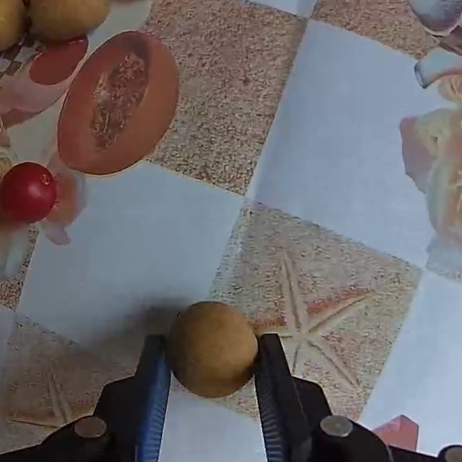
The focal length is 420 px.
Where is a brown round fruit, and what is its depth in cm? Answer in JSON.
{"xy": [212, 348], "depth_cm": 10.8}
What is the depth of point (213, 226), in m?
0.13
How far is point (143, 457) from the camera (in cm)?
7.0
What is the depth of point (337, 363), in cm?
12.6
